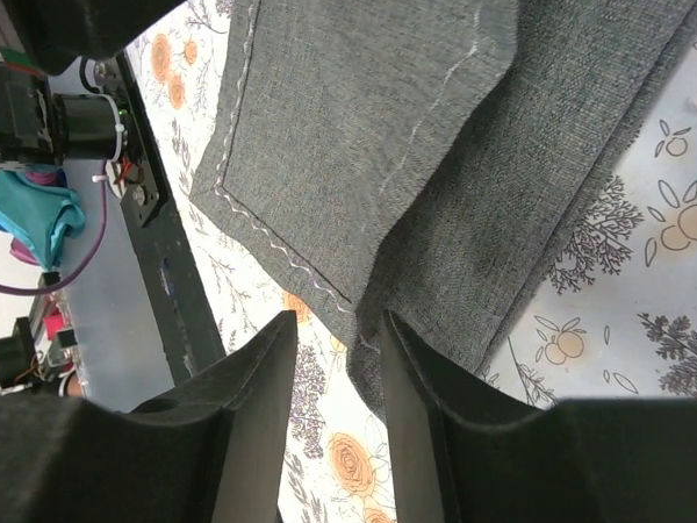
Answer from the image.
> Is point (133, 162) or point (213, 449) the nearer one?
point (213, 449)
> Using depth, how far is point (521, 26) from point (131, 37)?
about 13.6 centimetres
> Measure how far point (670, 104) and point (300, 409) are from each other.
about 26.4 centimetres
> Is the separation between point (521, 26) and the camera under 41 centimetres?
yep
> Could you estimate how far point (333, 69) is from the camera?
about 23.2 centimetres
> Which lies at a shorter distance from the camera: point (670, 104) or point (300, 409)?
point (670, 104)
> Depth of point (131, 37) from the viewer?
about 9.0 centimetres
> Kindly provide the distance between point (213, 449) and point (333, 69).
about 21.5 centimetres
